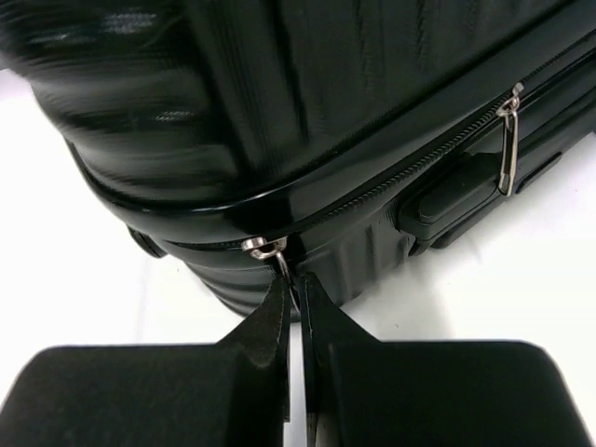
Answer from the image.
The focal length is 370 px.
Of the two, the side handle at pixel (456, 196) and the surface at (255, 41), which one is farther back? I think the side handle at pixel (456, 196).
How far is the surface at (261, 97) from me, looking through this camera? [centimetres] Somewhere near 8.1 cm.
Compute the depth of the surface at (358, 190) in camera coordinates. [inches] Somewhere near 4.9 in.
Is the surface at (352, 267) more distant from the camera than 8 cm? yes
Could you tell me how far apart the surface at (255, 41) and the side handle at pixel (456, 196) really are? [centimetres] approx 11.4 cm
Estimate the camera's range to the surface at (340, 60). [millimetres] Maybe 84 mm.
